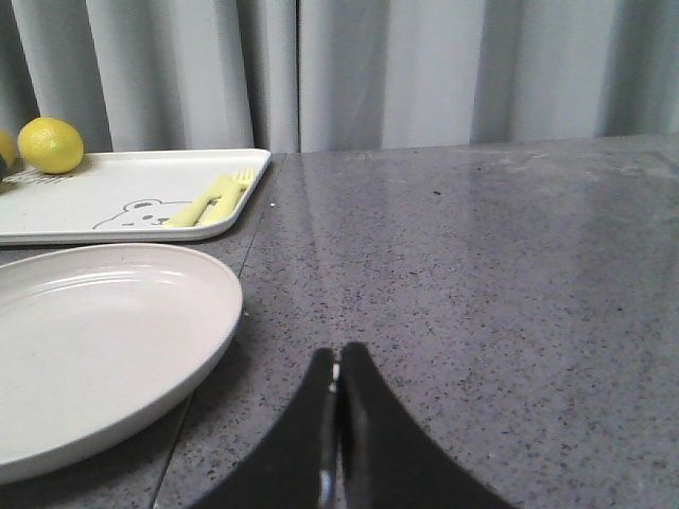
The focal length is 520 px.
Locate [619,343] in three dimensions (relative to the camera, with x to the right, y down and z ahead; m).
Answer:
(0.152, 0.054, 0.283)

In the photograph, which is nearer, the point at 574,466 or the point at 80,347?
the point at 574,466

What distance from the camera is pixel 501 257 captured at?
1.263 feet

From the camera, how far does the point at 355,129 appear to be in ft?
2.337

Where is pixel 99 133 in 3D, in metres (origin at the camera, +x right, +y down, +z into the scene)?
(-0.333, -0.153, 0.739)

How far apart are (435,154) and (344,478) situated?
1.988 ft

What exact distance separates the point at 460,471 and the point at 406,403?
0.185 metres

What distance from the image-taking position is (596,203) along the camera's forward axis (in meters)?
0.480

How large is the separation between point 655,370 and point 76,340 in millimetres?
312

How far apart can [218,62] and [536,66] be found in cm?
40.6

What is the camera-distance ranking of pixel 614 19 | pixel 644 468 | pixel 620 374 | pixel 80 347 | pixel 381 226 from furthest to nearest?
pixel 614 19, pixel 381 226, pixel 80 347, pixel 620 374, pixel 644 468

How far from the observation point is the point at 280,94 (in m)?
0.680

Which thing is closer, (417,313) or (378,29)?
(417,313)

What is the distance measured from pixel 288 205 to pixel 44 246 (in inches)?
8.41

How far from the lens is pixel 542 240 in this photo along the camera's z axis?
0.409m

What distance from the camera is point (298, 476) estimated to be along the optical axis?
0.221 ft

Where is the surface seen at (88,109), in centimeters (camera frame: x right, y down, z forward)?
(-34.4, -18.4, 73.2)

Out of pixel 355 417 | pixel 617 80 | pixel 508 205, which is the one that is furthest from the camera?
pixel 617 80

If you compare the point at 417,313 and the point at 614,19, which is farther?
the point at 614,19

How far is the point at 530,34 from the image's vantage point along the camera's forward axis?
66.2 cm

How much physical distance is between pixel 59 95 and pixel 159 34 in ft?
0.534

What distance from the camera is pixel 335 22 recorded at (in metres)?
0.641

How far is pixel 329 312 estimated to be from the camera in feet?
1.069
